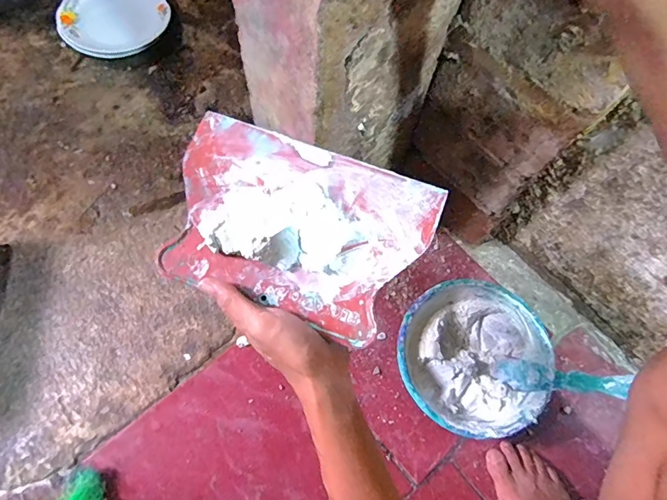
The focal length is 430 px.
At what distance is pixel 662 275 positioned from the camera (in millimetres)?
509

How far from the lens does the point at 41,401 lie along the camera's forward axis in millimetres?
559

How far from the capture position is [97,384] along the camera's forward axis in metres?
0.571

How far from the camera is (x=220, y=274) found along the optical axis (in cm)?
33.8

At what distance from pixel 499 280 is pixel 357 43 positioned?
45.0 cm

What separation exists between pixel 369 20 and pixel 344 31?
1.00 inches

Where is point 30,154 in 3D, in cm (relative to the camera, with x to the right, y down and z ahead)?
(-53.6, -16.9, 76.3)

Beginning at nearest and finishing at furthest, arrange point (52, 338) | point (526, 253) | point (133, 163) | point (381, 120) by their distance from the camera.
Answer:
point (381, 120), point (52, 338), point (526, 253), point (133, 163)

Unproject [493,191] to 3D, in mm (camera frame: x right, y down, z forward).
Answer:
(216, -79, 582)

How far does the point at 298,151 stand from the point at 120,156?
563mm

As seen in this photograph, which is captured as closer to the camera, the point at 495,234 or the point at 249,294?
the point at 249,294

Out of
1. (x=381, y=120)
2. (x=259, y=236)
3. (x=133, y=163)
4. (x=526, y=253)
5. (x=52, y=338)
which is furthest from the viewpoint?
(x=133, y=163)

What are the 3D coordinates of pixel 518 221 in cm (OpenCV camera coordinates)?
(27.4, -4.3, 63.9)

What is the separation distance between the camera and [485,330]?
2.088ft

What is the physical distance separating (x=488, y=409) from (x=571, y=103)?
0.386 metres

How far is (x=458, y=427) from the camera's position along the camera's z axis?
1.726 feet

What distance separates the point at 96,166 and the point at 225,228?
57.1cm

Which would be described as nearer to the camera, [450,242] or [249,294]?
[249,294]

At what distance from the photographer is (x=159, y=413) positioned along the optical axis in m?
0.568

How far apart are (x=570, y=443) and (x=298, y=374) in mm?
485

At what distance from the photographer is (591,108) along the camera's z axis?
15.96 inches

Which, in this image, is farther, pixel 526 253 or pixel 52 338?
pixel 526 253

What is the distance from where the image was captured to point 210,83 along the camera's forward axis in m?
0.872
